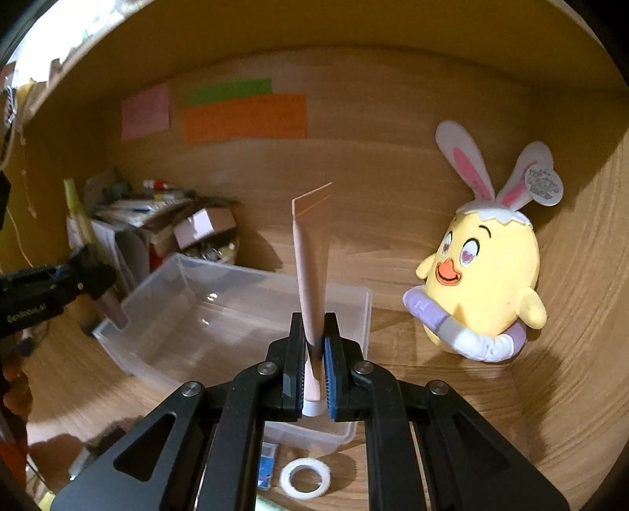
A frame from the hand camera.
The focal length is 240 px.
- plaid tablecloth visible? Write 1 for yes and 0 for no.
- 0
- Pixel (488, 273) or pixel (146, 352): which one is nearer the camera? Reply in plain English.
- Pixel (488, 273) is closest.
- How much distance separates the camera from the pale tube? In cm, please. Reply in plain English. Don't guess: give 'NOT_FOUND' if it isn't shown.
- 8.1cm or so.
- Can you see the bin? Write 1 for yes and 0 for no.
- 1
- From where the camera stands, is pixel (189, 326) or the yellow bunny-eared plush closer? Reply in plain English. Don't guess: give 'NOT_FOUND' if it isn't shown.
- That would be the yellow bunny-eared plush.
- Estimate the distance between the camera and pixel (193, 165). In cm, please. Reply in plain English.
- Roughly 34.7cm.
